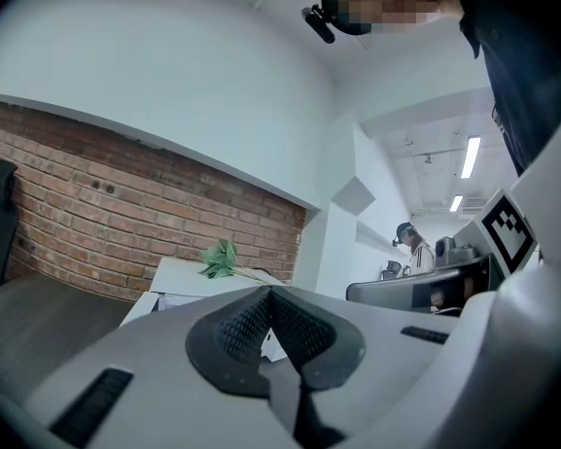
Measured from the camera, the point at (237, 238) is 28.2 inches away.
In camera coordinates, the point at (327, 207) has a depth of 35.0 inches.
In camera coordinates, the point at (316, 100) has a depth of 36.5 inches.
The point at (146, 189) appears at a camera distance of 17.6 inches.
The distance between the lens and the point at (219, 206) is 25.5 inches.
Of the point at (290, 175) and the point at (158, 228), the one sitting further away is the point at (290, 175).
